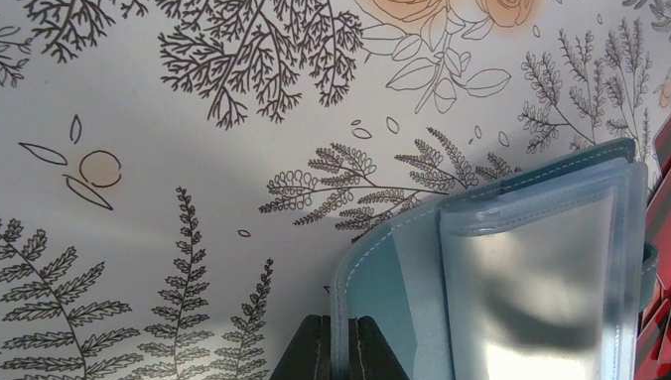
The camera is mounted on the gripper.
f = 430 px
What's the depth to point x=651, y=109? Measure in centimeters. No need to be exact. Use a full sentence.
Point x=651, y=109 has a depth from the camera of 19 cm.

How much further from the lens than point x=172, y=160 is point x=491, y=120? Measure in centimeters. No need to be exact. Use a full sentence.
Relative to point x=172, y=160, point x=491, y=120 is further back by 5 cm.

Please tell me the depth of point x=239, y=293 as seen from the camera. Measure in centimeters. No need to be exact. Use a full sentence.
From the viewpoint of this photo, point x=239, y=293 is 10 cm away.

Estimate, in the real 3D scene, the distance from point x=574, y=275 to point x=172, y=160. Measure in centimeters. No need to be exact. Use a full sentence.
From point x=574, y=275 to point x=172, y=160 it is 12 cm.

How far would I have to move to get from point x=239, y=293 to point x=491, y=120 in a straight line? Measure in centimeters. No need to be exact. Use a full sentence.
As the crow flies, point x=239, y=293 to point x=491, y=120 is 9 cm.

Depth reading at point x=552, y=277? Measure in centimeters. No need to be exact. Use a full sentence.
The distance from the camera to point x=552, y=277 is 13 cm.

How far is point x=574, y=275 from where the picture was taken? Measure in centimeters. No need to be exact. Use a full sentence.
The depth of point x=574, y=275 is 14 cm.

